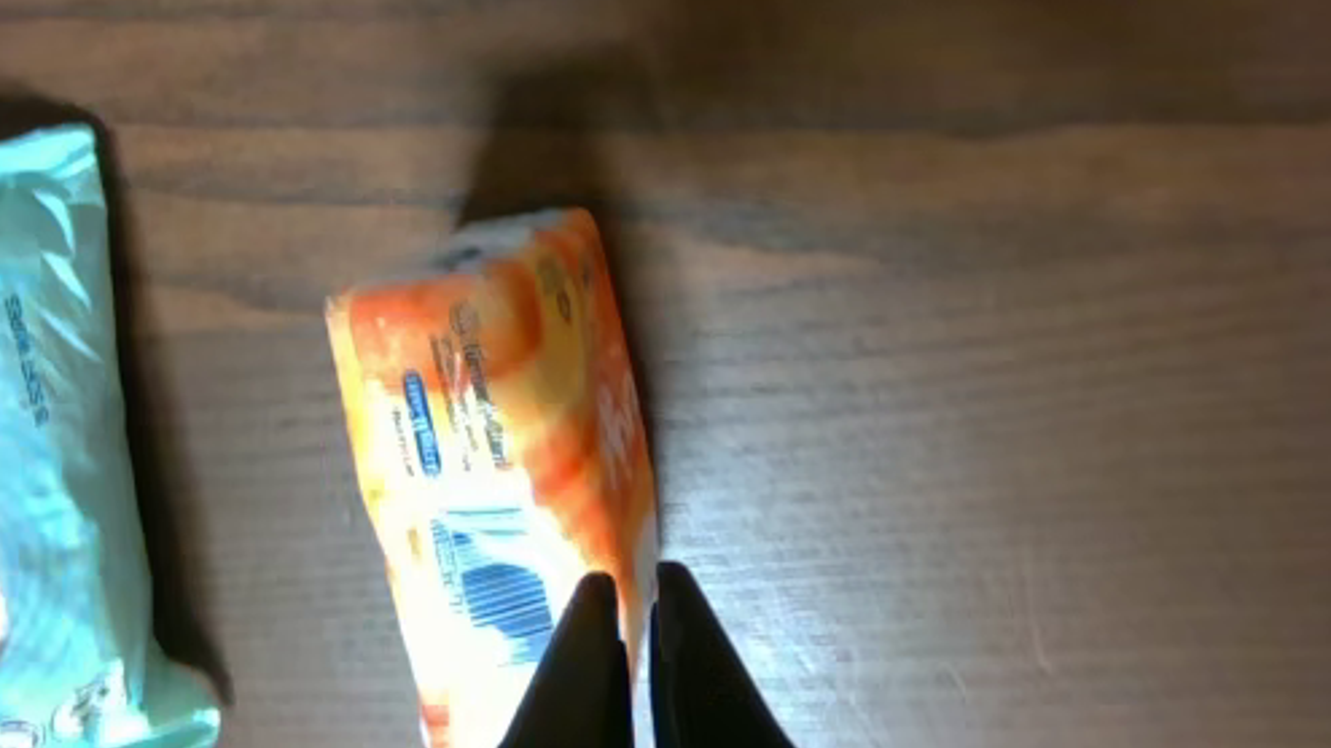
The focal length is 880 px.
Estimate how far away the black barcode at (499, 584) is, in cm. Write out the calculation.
True size ≈ 1.2 cm
Edge pixels: (449, 598), (535, 575)
Size in the image = √((535 - 449)² + (598 - 575)²) = 89 px
Depth = focal length · true size / size in the image = 880 · 1.2 / 89 = 11.9 cm
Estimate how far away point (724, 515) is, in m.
0.16
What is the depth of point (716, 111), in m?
0.15
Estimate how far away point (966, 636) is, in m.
0.17
